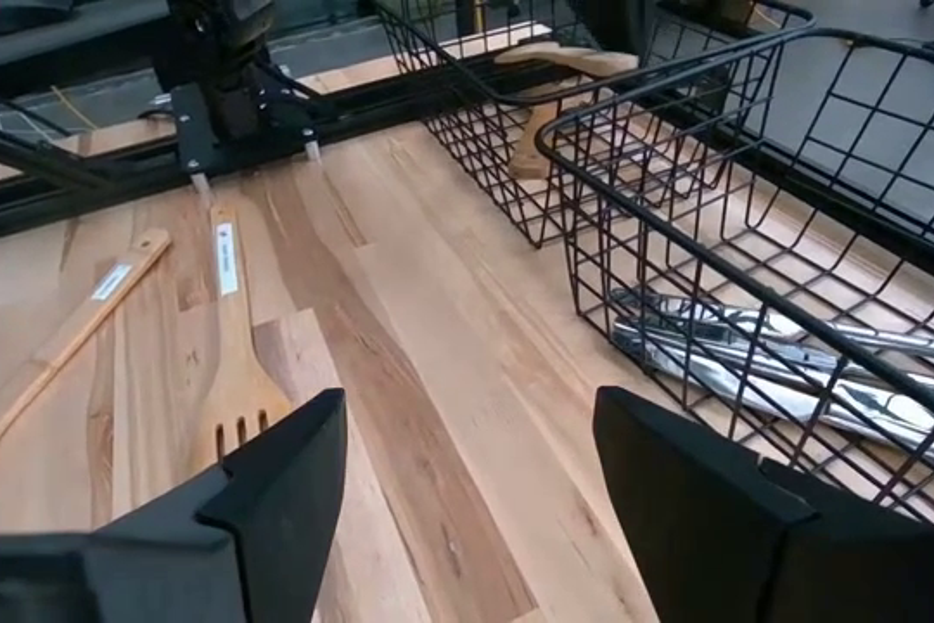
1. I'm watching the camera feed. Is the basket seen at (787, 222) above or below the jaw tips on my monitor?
Above.
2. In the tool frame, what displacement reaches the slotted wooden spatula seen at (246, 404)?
11.5 cm left, 10.5 cm down, 18.4 cm forward.
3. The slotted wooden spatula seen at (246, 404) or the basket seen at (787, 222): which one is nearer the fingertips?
The slotted wooden spatula.
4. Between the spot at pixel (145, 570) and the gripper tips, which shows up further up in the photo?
The gripper tips.
